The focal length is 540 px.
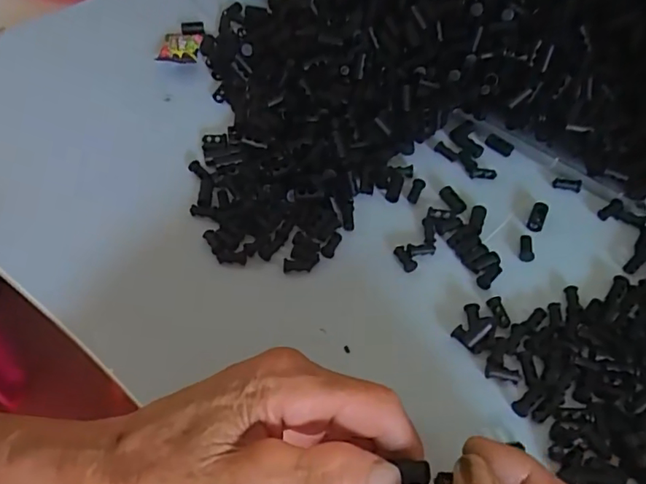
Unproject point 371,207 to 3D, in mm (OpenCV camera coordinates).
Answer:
(30, -22, 339)

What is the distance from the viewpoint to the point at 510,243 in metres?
0.320

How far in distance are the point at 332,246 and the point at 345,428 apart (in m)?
0.131

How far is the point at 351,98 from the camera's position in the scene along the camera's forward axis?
1.218 feet

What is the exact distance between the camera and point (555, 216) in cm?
33.4

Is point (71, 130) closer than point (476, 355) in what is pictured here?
No

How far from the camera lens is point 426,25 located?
0.375m

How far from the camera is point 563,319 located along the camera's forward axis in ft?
0.940

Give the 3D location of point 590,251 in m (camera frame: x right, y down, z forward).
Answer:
(0.156, 0.005, 0.317)

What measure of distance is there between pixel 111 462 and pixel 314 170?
19.9 centimetres

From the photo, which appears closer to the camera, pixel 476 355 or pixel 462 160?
pixel 476 355

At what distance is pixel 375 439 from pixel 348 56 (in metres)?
0.262

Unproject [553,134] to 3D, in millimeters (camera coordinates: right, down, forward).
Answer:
(150, -70, 354)

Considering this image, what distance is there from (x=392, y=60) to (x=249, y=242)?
163 mm

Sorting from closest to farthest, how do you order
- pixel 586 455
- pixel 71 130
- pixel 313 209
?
pixel 586 455
pixel 313 209
pixel 71 130

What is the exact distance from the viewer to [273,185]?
338mm

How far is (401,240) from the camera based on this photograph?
0.321m

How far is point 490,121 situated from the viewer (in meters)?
0.368

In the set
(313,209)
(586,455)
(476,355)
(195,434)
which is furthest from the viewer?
(313,209)

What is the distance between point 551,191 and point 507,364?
130 millimetres

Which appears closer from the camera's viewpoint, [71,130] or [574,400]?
[574,400]

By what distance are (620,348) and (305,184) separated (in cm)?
19.2

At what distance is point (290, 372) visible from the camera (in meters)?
0.204
